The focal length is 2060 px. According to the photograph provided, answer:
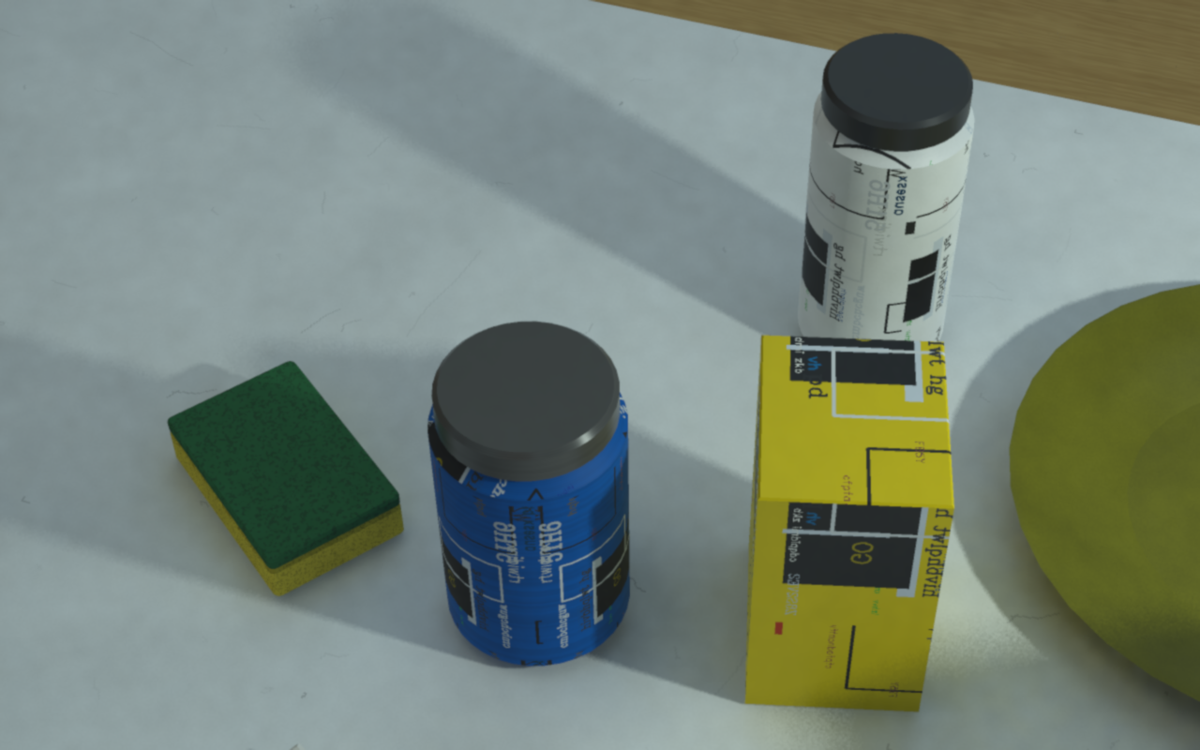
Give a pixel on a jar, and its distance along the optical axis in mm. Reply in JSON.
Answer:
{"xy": [885, 189], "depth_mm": 810}

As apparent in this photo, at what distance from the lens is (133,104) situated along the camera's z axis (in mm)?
1025

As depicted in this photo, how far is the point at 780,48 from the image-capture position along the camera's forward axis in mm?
1046

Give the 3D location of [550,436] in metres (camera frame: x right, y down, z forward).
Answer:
(-0.017, 0.021, 0.706)

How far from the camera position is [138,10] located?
1.08 metres

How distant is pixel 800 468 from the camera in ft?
2.29

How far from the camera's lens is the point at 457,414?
2.341 ft

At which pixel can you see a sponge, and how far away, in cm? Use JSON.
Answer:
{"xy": [286, 477], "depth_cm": 82.8}

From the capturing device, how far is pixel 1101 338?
2.885ft

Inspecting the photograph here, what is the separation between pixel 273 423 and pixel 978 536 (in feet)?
0.95

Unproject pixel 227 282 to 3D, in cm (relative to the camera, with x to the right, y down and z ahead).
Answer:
(-17.0, -4.2, 93.9)

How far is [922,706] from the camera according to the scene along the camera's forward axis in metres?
0.78

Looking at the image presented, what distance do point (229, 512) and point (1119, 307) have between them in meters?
0.39

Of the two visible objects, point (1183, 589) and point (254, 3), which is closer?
point (1183, 589)

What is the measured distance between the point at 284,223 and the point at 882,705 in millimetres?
372

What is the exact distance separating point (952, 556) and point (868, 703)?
0.08 metres

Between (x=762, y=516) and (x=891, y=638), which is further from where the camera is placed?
(x=891, y=638)

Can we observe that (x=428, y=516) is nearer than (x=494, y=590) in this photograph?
No

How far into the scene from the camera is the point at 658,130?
3.296 feet
